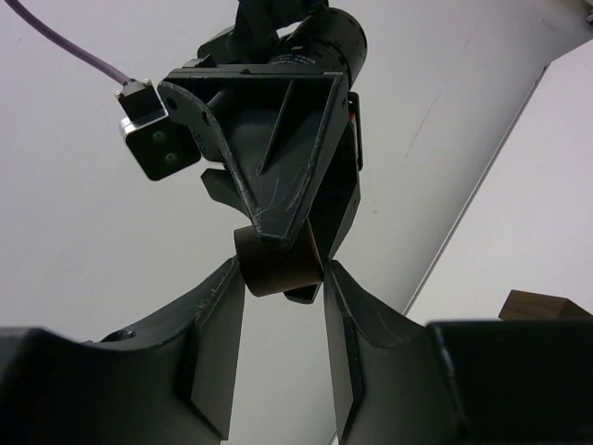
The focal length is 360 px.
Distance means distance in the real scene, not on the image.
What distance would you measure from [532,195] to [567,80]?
0.870 feet

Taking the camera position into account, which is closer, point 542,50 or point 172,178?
point 172,178

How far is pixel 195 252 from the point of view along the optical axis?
2.360 ft

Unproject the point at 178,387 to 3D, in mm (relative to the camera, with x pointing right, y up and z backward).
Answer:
(-22, -30, -66)

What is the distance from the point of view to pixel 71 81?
2.258 ft

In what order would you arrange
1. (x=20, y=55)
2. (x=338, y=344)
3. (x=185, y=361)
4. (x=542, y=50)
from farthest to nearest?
(x=542, y=50) > (x=20, y=55) > (x=338, y=344) > (x=185, y=361)

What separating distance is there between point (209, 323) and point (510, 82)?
0.939 m

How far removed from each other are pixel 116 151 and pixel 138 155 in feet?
1.734

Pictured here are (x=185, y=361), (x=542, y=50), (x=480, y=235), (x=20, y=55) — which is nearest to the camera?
(x=185, y=361)

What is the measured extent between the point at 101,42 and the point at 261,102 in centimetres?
69.2

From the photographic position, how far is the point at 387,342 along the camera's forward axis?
0.215ft

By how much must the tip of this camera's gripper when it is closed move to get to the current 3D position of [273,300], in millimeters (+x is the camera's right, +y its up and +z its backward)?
(-47, -140, -589)

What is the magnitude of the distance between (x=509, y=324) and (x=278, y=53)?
222mm

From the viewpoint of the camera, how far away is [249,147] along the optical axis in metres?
0.164

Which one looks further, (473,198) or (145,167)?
(473,198)

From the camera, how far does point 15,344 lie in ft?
0.111

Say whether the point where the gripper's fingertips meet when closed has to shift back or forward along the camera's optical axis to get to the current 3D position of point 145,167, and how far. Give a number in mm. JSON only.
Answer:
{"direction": "forward", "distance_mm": 100}

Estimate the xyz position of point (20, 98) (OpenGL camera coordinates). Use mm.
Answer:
(-524, 233, -674)

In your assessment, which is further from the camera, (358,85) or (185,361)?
(358,85)

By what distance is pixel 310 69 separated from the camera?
6.59 inches

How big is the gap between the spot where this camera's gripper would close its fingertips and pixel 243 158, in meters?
0.052

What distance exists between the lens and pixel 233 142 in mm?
169

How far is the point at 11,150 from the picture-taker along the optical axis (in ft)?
2.201

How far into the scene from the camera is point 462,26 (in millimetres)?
798

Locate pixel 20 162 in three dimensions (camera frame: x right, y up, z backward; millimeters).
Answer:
(-523, 113, -673)

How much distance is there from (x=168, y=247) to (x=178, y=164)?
0.492m

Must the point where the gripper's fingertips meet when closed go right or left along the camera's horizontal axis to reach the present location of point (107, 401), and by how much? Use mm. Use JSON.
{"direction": "left", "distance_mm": 20}
